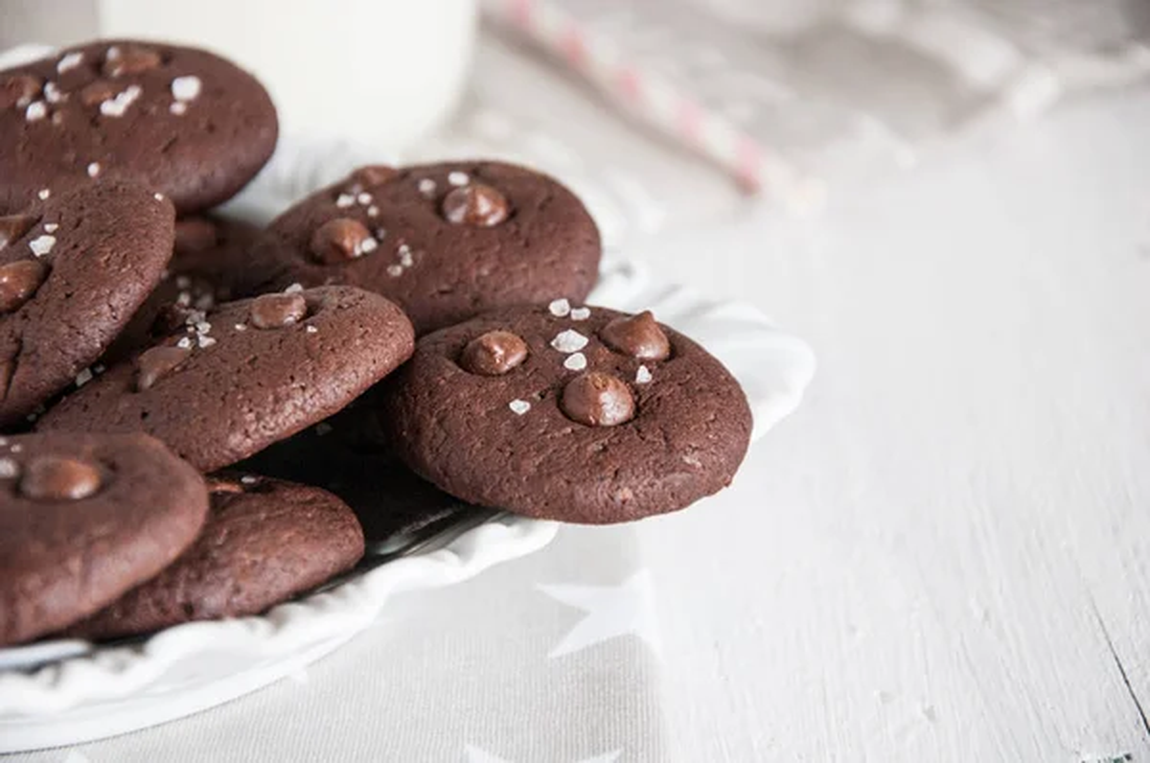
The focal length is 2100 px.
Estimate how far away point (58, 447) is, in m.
0.340
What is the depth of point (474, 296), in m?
0.409
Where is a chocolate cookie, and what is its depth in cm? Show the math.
Position in the image: (246, 374)
Opposite edges: (39, 428), (411, 328)
Apparent size = √((411 - 39)² + (428 - 328)²) = 385 px
Physical size ≈ 6.6 cm
Depth = focal length · physical size / apparent size = 2100 · 6.6 / 385 = 36.0 cm
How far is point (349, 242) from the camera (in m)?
0.412
